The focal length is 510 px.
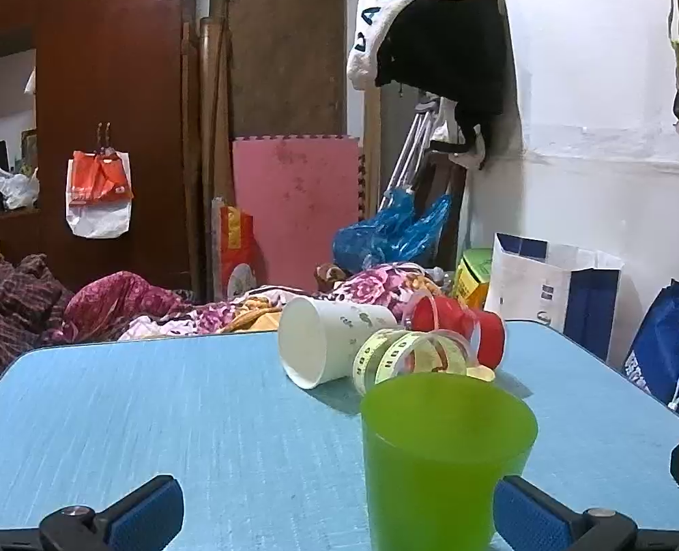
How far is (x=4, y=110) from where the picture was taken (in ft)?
8.34

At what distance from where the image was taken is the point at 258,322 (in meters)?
1.10

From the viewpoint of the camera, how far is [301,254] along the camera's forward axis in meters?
2.93

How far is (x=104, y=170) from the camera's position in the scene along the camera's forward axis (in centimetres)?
225.4

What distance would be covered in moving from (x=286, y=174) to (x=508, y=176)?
5.441 ft

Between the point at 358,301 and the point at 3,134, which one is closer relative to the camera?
the point at 358,301

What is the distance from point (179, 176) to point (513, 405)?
2.41m

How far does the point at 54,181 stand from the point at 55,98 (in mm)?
436

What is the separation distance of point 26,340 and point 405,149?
156.5 centimetres

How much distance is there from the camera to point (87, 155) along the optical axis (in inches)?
88.79

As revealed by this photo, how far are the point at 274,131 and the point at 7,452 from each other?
109.48 inches

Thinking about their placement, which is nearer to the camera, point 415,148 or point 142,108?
point 415,148

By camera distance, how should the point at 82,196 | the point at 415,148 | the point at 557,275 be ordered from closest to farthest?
the point at 557,275, the point at 415,148, the point at 82,196

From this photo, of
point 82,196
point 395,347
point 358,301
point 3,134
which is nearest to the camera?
point 395,347

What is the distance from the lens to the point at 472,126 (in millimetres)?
1424

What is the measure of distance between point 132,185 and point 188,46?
2.498 ft

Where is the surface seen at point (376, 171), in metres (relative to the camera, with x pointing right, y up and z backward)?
(0.213, 0.614, -2.943)

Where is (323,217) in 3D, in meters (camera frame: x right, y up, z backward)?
(-0.094, 0.339, -2.940)

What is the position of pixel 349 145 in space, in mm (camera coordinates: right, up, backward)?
(55, 769, -2934)

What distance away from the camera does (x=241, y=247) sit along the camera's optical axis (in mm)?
2677

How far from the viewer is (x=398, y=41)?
1.29 metres

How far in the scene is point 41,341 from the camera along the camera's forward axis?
3.744 ft

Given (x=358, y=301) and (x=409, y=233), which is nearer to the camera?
(x=358, y=301)
